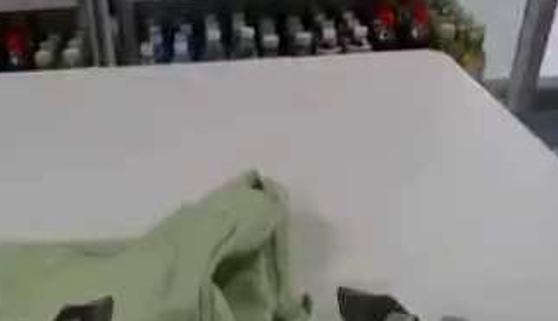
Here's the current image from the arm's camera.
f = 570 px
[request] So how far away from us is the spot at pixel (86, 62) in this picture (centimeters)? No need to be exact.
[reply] 130 cm.
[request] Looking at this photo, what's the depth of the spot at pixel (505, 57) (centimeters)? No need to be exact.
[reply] 204 cm.
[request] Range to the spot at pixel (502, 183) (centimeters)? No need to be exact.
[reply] 45 cm.
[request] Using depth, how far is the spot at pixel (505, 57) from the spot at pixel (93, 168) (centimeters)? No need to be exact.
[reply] 186 cm.
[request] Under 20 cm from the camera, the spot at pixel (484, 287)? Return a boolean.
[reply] False
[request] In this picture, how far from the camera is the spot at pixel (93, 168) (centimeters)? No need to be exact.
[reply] 46 cm.
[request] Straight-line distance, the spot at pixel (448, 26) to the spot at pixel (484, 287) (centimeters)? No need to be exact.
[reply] 120 cm.
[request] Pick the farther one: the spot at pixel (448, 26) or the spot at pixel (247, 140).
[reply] The spot at pixel (448, 26).
